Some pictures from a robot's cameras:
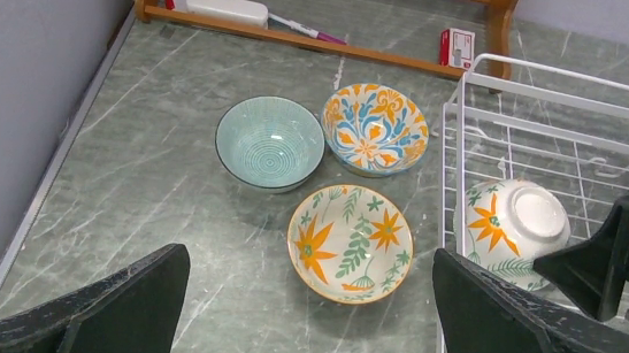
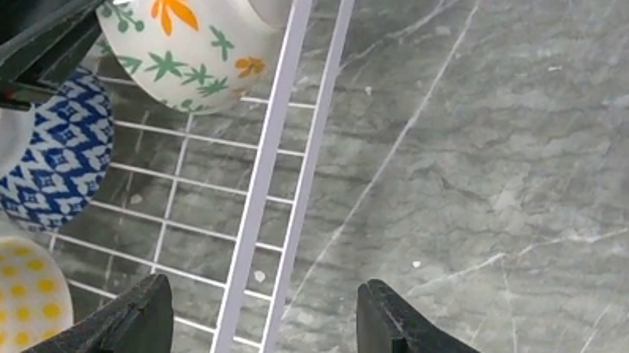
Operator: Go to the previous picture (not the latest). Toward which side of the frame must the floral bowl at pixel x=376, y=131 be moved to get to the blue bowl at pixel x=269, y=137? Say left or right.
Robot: left
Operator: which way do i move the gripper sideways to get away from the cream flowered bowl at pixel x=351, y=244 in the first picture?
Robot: left
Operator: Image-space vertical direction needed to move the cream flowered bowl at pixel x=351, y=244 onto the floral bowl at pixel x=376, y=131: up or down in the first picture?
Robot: up
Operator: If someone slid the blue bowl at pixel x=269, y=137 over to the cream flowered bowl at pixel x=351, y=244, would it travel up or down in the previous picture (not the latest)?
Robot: down
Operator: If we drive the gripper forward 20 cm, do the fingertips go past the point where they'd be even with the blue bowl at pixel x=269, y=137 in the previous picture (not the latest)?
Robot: no
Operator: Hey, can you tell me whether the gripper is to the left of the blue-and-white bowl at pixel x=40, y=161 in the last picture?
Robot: no
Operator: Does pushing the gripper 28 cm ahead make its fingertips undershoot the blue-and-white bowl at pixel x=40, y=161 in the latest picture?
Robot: no
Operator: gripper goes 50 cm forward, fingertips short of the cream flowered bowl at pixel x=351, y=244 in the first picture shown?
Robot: no
